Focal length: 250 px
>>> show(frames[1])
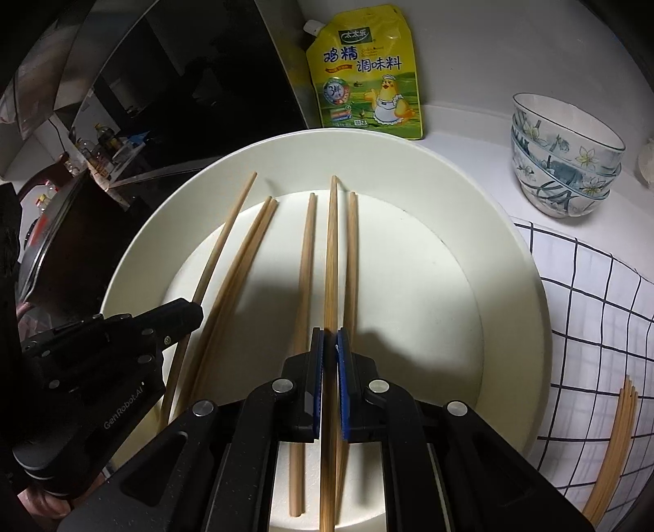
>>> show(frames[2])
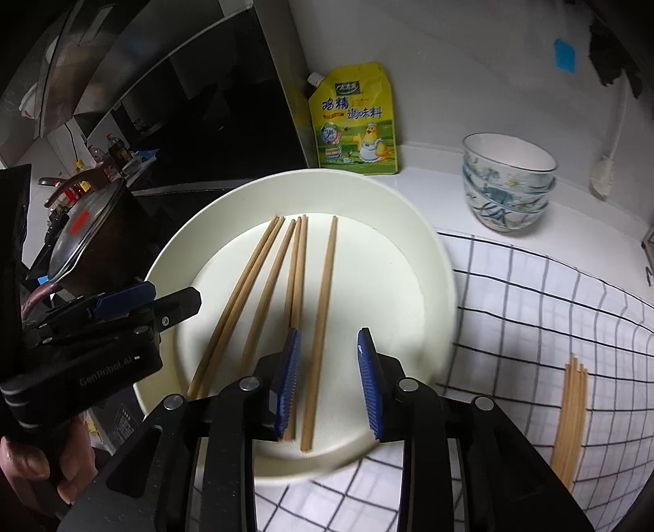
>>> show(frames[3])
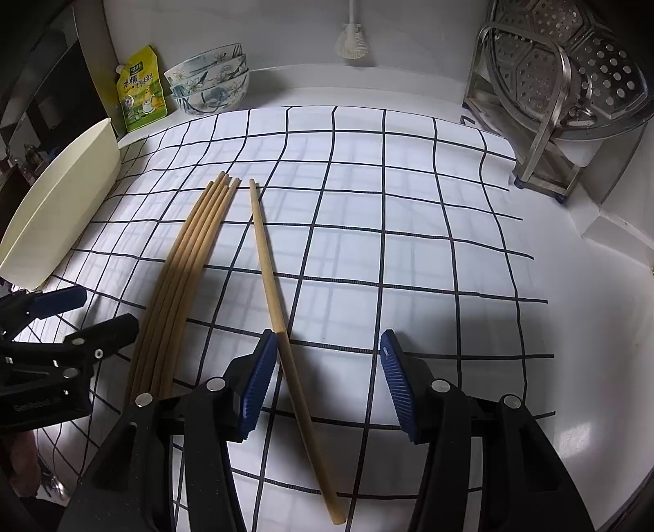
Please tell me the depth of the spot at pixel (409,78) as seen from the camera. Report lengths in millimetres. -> 285mm
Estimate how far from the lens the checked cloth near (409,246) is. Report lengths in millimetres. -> 156mm
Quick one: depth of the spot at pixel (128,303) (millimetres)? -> 145mm
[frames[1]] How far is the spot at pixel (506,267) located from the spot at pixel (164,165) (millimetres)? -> 583mm
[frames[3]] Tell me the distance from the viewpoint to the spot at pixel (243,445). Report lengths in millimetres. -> 103mm
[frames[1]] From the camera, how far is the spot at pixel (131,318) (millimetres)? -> 113mm
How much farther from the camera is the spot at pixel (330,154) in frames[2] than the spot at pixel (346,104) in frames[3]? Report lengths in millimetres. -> 81mm
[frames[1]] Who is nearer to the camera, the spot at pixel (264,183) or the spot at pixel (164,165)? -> The spot at pixel (264,183)
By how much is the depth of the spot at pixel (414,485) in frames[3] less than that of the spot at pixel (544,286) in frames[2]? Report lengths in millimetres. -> 108mm
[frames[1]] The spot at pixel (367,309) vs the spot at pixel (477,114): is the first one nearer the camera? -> Yes
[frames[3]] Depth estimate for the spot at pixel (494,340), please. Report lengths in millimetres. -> 121mm
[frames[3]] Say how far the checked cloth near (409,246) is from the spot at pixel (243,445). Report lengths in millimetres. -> 153mm
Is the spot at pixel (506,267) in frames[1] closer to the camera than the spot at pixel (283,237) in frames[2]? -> Yes
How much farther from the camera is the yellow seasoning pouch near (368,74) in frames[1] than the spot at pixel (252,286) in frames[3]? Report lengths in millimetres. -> 65mm
